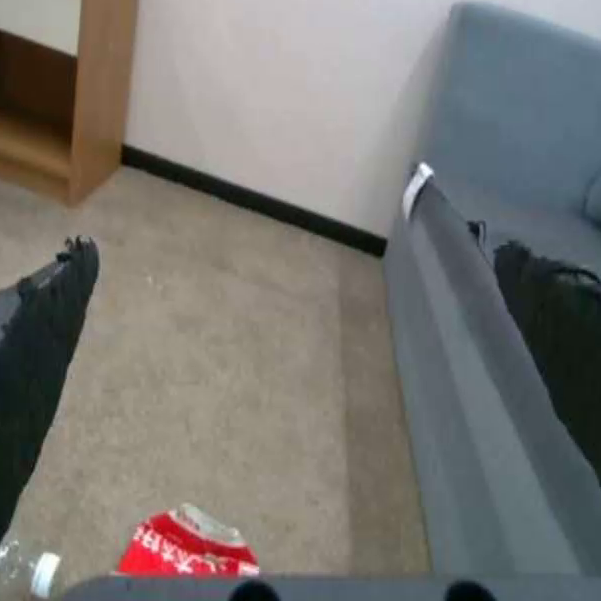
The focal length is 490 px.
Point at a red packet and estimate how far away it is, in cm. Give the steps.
Location: (180, 540)
Edge pixels: (131, 539), (242, 539)
Apparent size = 242 - 131 = 111 px
Real size ≈ 13.1 cm
Distance = focal length · real size / apparent size = 490 · 13.1 / 111 = 57.8 cm
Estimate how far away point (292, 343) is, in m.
1.012
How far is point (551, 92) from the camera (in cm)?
113.8
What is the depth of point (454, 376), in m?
0.699
